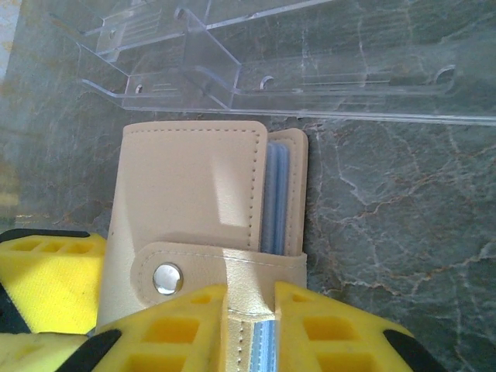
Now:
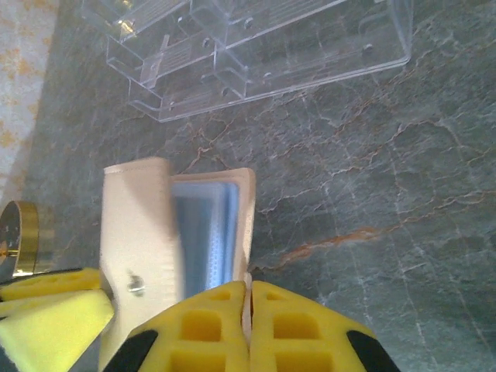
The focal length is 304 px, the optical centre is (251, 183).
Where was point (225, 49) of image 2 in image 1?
[204, 29]
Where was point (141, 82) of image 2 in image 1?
[98, 52]
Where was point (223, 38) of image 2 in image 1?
[203, 10]
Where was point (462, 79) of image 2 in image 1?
out of view
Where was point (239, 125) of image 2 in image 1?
hidden
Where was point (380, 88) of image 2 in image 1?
[460, 160]
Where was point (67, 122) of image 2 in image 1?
[34, 75]
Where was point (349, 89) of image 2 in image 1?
[398, 143]
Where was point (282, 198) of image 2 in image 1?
hidden
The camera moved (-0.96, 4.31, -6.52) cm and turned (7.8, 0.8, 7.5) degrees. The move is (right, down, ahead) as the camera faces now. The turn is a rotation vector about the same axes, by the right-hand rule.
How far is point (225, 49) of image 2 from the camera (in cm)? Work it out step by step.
Match in image 1: (204, 29)
Lens distortion: small
Without the rotation = (204, 29) rotated by (-7.8, -0.8, -7.5) degrees = (186, 85)
Shift in x = 186 - 225 = -39 px
Pixels from centre = 186 - 251 = -65 px
Depth = (focal length × move right - pixels from centre × move ahead) / shift = (304 × (-0.96) - (-65) × (-6.52)) / (-39) = (-291.84 - 423.8) / (-39) = -715.64 / (-39) = 18.3 cm
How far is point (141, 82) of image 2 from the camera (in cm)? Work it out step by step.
Match in image 1: (98, 52)
Lens distortion: small
Without the rotation = (98, 52) rotated by (-7.8, -0.8, -7.5) degrees = (87, 118)
Shift in x = 87 - 141 = -54 px
Pixels from centre = 87 - 251 = -164 px
Depth = (focal length × move right - pixels from centre × move ahead) / shift = (304 × (-0.96) - (-164) × (-6.52)) / (-54) = (-291.84 - 1069.28) / (-54) = -1361.12 / (-54) = 25.2 cm
